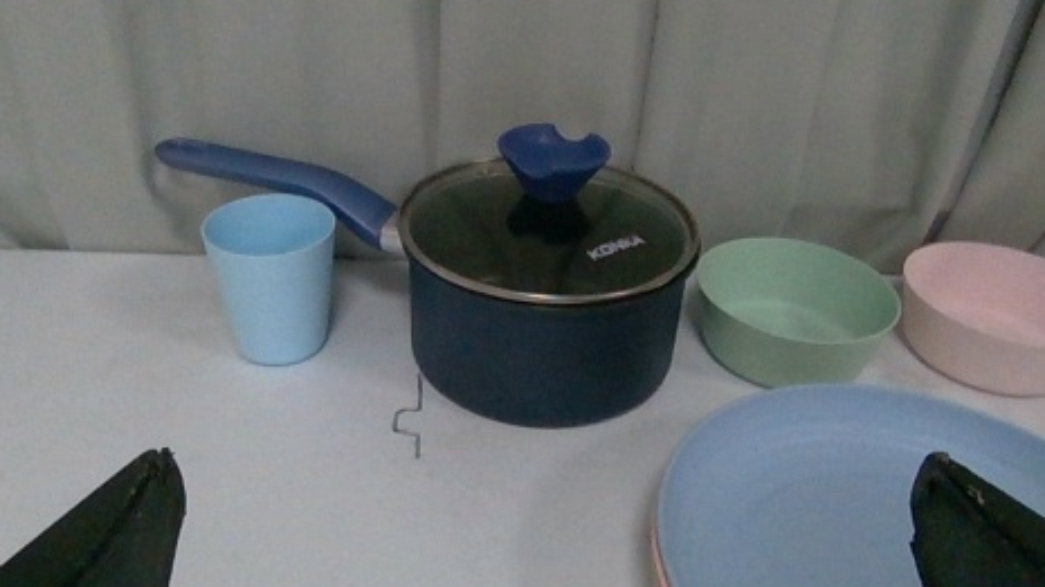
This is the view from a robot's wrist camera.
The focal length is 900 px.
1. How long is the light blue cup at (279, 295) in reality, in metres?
0.103 m
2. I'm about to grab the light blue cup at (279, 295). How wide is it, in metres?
0.064 m
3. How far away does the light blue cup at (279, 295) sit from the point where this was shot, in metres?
0.510 m
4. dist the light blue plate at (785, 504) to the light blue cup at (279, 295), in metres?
0.288 m
